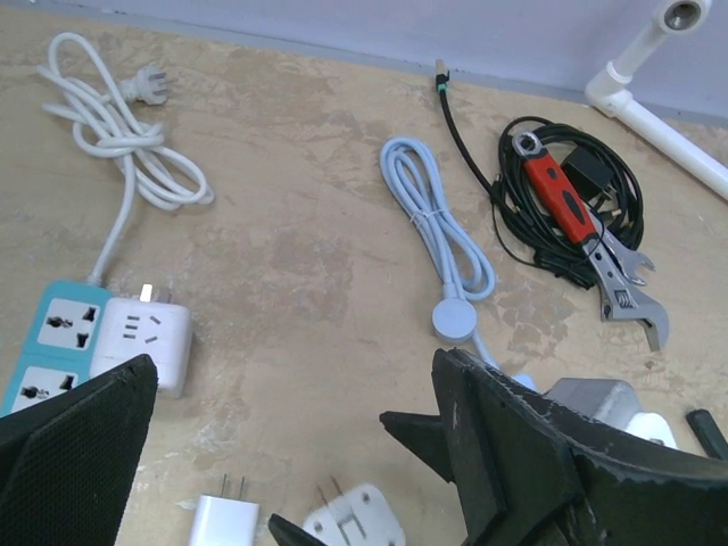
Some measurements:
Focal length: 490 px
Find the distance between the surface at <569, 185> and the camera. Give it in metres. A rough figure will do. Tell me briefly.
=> The camera is separated from the surface at <569, 185> by 0.51 m.
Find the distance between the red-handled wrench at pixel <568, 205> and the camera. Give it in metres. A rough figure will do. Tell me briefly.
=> The camera is separated from the red-handled wrench at pixel <568, 205> by 0.51 m.
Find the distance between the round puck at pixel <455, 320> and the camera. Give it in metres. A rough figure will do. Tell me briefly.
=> The camera is separated from the round puck at pixel <455, 320> by 0.41 m.
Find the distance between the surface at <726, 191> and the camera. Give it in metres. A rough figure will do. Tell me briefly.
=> The camera is separated from the surface at <726, 191> by 0.60 m.
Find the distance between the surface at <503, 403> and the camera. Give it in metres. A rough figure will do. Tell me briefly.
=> The camera is separated from the surface at <503, 403> by 0.10 m.
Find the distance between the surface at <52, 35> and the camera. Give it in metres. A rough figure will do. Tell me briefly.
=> The camera is separated from the surface at <52, 35> by 0.45 m.
